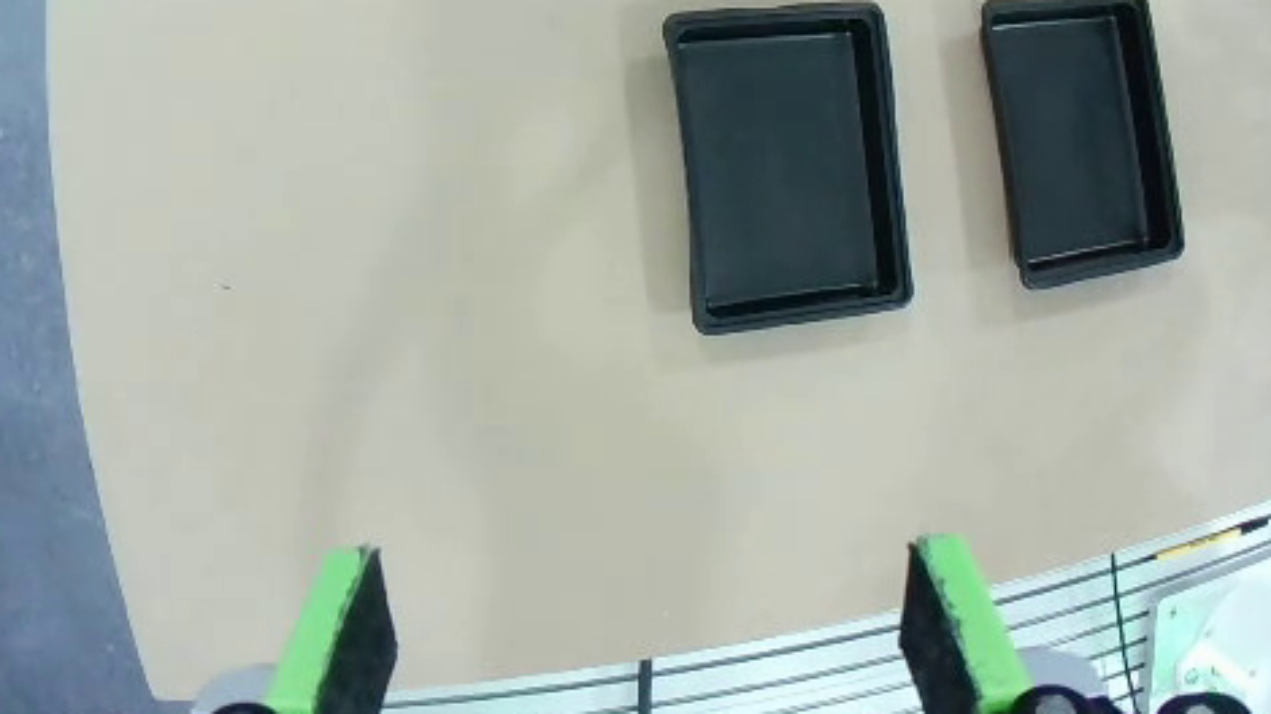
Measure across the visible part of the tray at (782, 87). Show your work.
Physical size ≈ 18.9 cm
Edges: (773, 8), (803, 320)
Size in the image = sqrt((803 - 773)^2 + (320 - 8)^2) = 313 px
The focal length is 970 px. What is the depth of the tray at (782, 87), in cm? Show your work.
Depth = focal length * physical size / size in the image = 970 * 18.9 / 313 = 58.6 cm
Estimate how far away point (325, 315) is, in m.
0.57
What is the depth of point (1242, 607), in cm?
79.6
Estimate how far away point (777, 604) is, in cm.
61.9
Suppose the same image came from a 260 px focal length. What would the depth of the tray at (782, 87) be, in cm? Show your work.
Depth = focal length * physical size / size in the image = 260 * 18.9 / 313 = 15.7 cm
